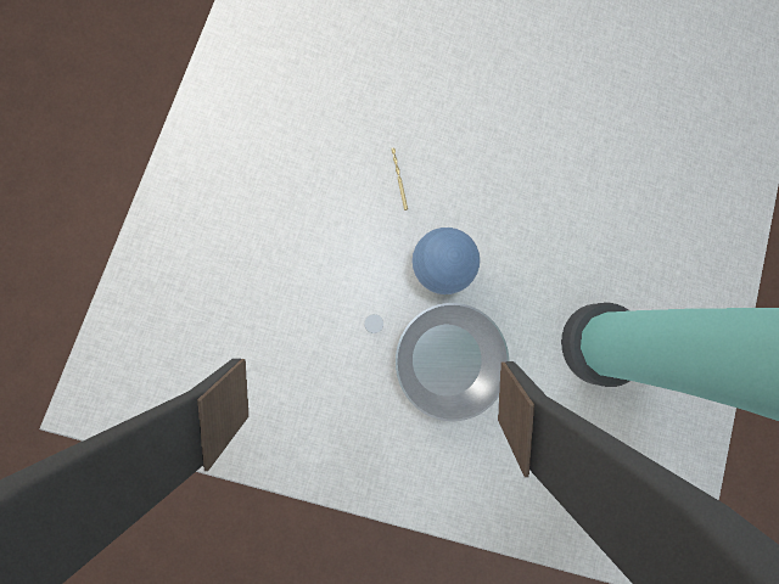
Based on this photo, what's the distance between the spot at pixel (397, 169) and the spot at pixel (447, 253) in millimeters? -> 126 millimeters
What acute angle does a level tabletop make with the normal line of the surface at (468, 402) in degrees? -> 44°
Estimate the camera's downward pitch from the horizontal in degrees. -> 81°
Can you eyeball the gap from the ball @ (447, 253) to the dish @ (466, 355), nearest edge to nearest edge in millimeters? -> 9 millimeters
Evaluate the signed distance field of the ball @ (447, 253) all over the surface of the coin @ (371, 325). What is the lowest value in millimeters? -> 55 millimeters
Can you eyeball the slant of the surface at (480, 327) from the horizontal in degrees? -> 47°
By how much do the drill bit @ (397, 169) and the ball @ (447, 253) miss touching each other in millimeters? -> 42 millimeters
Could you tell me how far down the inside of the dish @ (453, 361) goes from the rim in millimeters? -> 23 millimeters
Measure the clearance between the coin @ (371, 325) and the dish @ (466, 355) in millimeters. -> 27 millimeters
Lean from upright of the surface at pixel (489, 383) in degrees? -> 42°
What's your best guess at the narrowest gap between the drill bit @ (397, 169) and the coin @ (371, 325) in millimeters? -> 116 millimeters
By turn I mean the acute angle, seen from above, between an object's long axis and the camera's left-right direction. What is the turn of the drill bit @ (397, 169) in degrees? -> 78°
